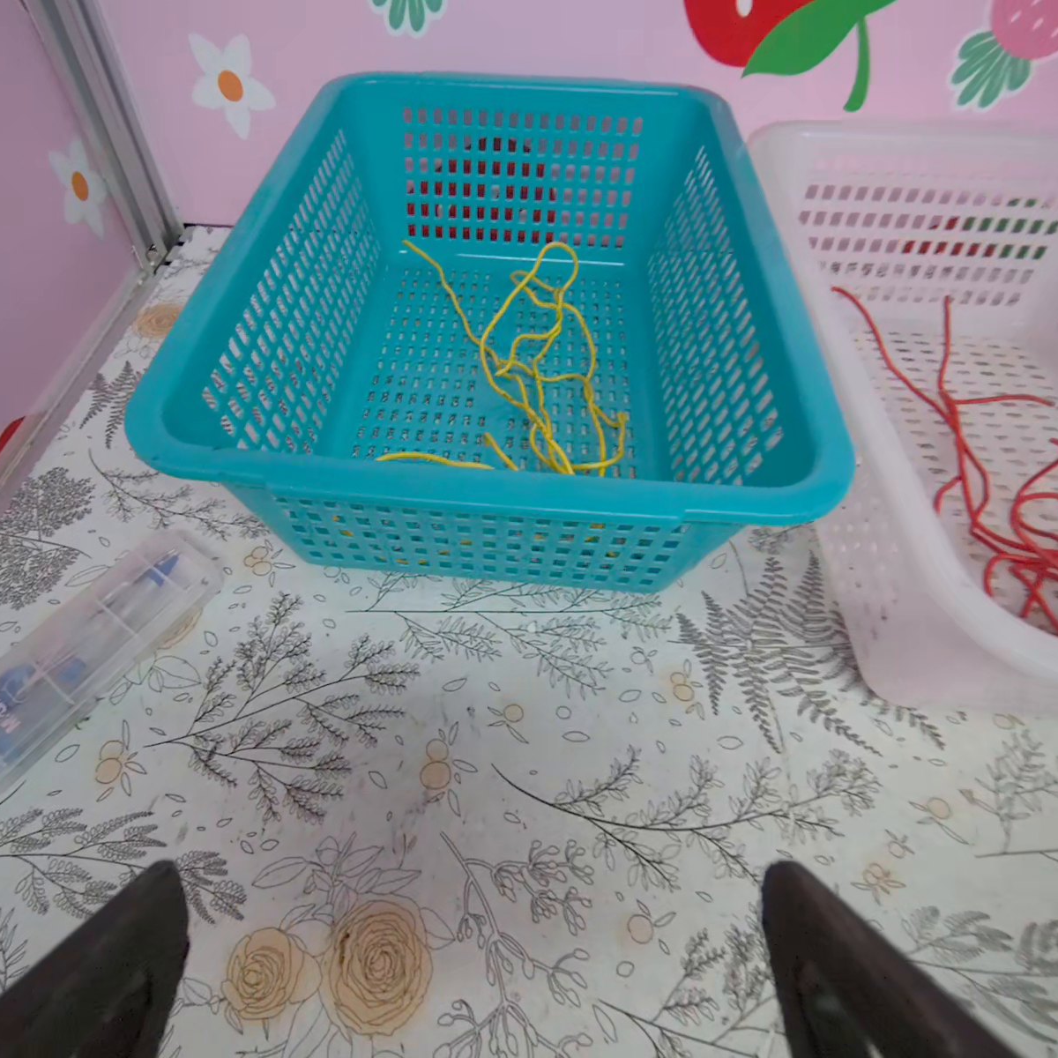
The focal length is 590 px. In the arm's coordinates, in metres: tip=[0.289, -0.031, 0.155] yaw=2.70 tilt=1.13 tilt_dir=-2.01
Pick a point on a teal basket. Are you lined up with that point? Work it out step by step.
Teal basket: pixel (318, 361)
Going straight down, the gripper lands at: (477, 981)
Gap right in the picture ≈ -0.091 m
Gap up in the picture ≈ 0.280 m
Picture right, in the arm's axes = (cos(yaw), sin(yaw)) = (cos(2.70), sin(2.70)) = (-0.904, 0.427)
Picture up, in the arm's axes = (-sin(yaw), cos(yaw)) = (-0.427, -0.904)
Move = gap right * picture right + gap up * picture up = -0.091 * (-0.904, 0.427) + 0.280 * (-0.427, -0.904) = (-0.037, -0.292) m
New position = tip + move = (0.289, -0.031) + (-0.037, -0.292) = (0.252, -0.323) m
Distance to move = sqrt((-0.037)^2 + (-0.292)^2) = 0.294 m
Lined up (within 0.02 m)? 0.294 >= 0.02, so no
